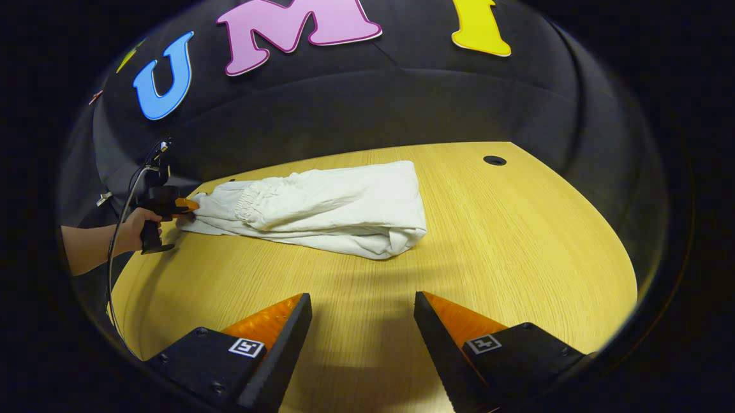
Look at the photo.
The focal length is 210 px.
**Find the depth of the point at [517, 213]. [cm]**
25.0 centimetres.

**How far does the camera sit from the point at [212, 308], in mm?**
178 millimetres from the camera.

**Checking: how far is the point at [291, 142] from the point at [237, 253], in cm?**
It comes to 35.9 centimetres.

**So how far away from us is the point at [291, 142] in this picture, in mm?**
Somewhere near 492 millimetres.

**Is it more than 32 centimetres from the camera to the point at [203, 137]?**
Yes.

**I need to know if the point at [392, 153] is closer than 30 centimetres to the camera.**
No.

